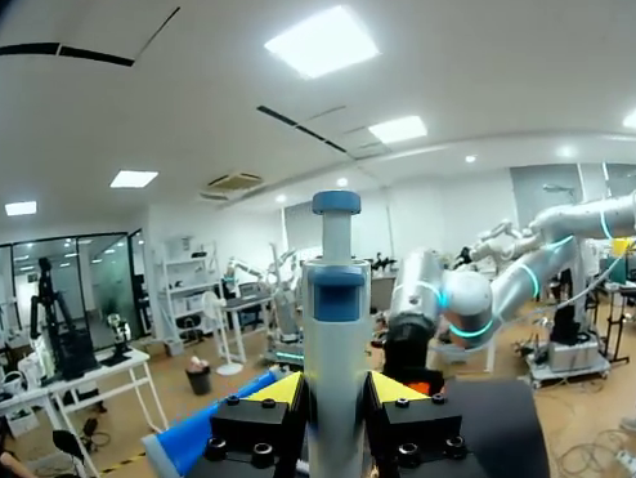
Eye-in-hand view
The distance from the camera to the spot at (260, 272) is 3.05 m.
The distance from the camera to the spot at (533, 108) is 2.18 m.
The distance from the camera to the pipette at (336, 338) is 0.09 m.
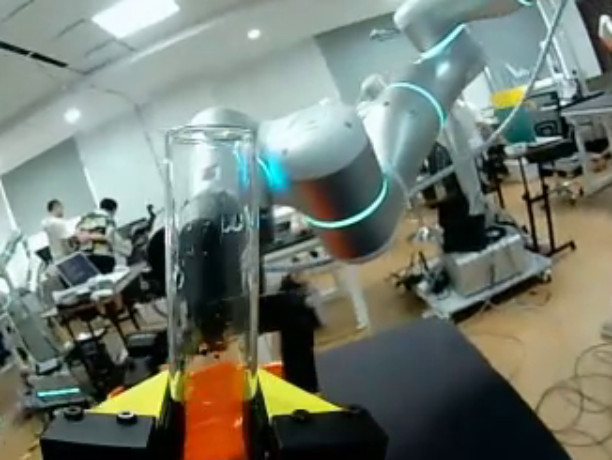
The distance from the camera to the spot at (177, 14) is 2.99 m.
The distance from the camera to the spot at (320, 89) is 5.14 m.
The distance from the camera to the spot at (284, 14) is 3.83 m.
